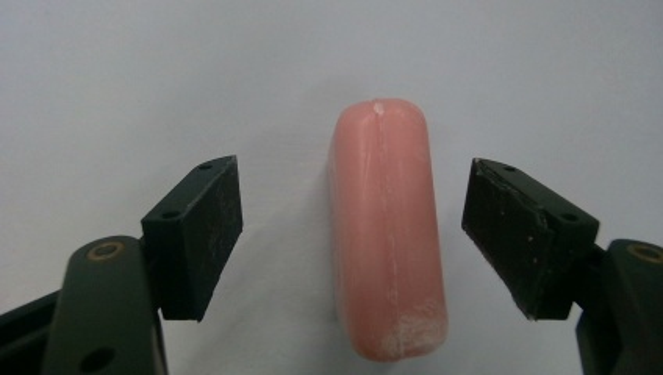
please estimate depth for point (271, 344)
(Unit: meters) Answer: 0.139 m
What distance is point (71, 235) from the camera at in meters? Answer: 0.142 m
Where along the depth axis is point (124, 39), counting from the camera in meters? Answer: 0.160 m
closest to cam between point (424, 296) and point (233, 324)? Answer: point (424, 296)
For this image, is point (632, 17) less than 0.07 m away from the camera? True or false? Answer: false
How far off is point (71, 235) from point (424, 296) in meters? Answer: 0.144 m
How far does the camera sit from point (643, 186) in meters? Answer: 0.163 m
